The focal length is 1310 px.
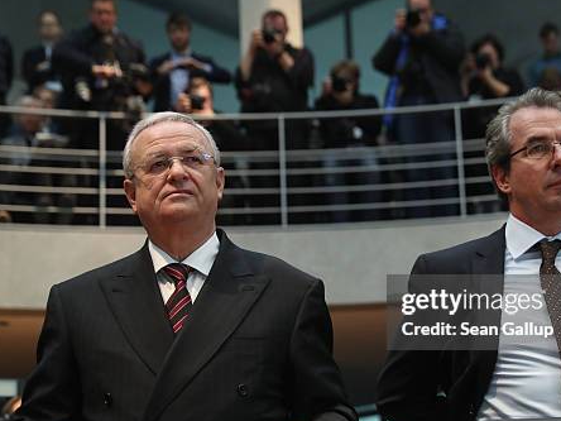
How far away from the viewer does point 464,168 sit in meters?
9.35

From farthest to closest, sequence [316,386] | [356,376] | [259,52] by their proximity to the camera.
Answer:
[356,376] → [259,52] → [316,386]

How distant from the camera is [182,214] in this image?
3.06 m

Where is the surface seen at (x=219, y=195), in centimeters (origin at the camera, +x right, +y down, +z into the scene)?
(-15, -4, 319)

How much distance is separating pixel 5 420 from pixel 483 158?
5046 millimetres

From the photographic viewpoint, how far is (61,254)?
893cm

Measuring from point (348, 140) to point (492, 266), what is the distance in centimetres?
584

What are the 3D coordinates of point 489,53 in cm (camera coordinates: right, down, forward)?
(137, -103, 853)

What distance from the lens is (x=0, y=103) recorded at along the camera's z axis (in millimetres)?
8878

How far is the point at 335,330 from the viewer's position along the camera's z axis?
373 inches

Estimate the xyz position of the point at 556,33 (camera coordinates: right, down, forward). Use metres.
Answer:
(1.92, -1.23, 9.04)

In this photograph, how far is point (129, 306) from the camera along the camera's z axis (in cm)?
303

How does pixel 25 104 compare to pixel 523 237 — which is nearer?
pixel 523 237

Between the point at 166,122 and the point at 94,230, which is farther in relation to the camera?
the point at 94,230

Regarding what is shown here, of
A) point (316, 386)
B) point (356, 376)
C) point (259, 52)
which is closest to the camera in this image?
point (316, 386)

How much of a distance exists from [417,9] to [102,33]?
6.47 feet

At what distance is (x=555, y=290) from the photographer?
3.05 meters

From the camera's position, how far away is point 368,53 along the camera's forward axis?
46.8 feet

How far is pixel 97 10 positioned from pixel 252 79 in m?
1.09

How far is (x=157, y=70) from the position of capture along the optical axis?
326 inches

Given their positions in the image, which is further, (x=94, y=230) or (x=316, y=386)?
(x=94, y=230)

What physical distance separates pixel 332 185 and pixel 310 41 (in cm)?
575

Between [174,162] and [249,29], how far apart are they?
7970 millimetres
